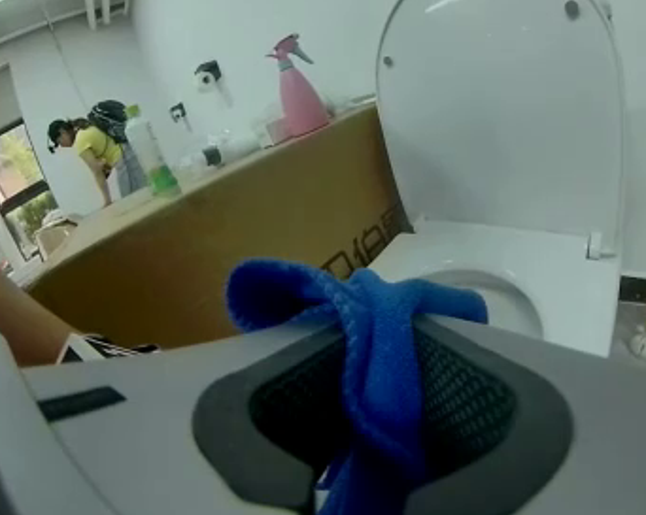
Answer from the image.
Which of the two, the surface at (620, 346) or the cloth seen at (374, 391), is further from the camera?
surface at (620, 346)
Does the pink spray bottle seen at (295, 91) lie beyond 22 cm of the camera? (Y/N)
Y
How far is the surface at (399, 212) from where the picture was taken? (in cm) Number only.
56.4
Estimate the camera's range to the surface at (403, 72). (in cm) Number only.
36.4
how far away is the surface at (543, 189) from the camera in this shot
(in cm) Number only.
29.5
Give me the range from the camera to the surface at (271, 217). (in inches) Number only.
16.1
